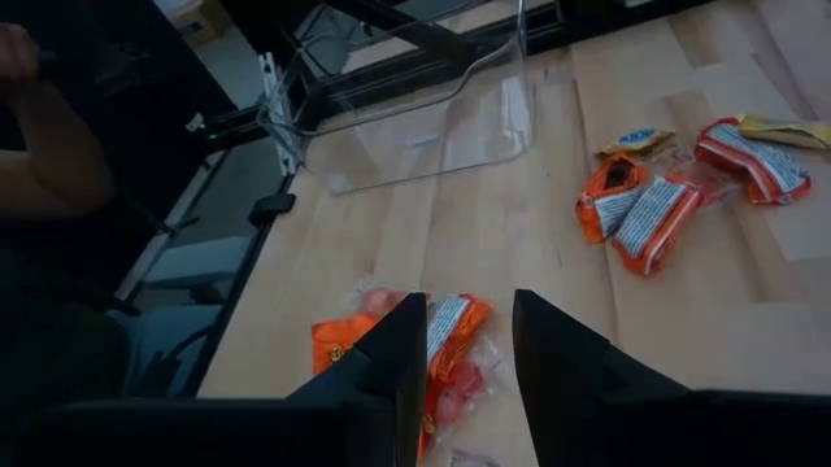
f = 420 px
tool tip to the orange pack seen at (610, 193), distance please Answer: 0.228 meters
